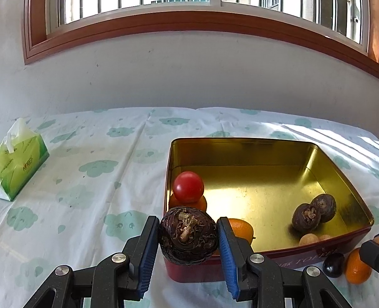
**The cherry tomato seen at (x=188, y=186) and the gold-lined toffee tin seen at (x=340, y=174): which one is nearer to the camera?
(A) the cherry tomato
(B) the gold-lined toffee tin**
A

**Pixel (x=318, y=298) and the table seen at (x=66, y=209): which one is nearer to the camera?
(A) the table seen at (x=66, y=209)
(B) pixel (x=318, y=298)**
B

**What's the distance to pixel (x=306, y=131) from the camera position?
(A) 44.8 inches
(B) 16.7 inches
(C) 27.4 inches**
B

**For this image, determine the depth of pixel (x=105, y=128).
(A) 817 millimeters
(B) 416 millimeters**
B

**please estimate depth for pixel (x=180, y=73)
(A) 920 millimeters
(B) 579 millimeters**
B

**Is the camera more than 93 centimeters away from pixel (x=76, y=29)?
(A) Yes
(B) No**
B

